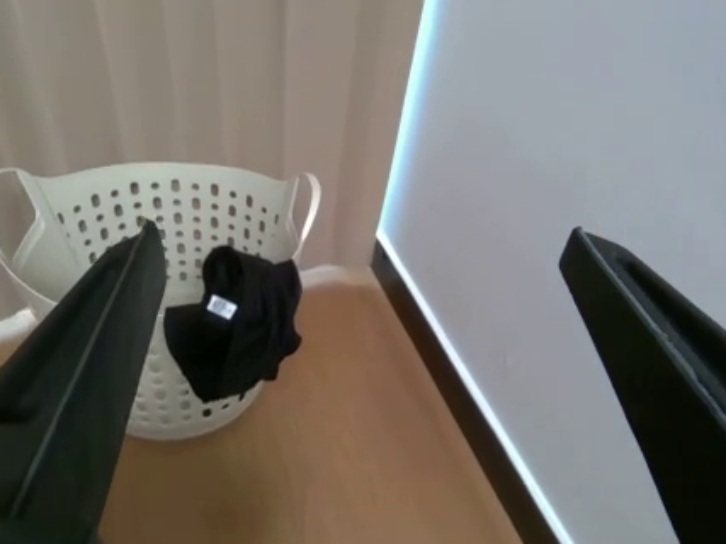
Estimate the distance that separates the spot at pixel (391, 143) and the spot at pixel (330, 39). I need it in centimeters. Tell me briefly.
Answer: roughly 22.5 cm
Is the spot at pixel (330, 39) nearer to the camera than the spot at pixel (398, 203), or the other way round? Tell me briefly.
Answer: the spot at pixel (330, 39)
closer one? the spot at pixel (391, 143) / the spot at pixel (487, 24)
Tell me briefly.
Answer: The spot at pixel (487, 24) is nearer the lens.
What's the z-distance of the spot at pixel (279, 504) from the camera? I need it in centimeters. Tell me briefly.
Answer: Maybe 82.6 cm.
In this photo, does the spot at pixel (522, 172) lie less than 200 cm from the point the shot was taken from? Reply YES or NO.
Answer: YES
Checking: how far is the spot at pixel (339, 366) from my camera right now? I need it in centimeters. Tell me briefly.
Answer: It's 104.5 cm away.
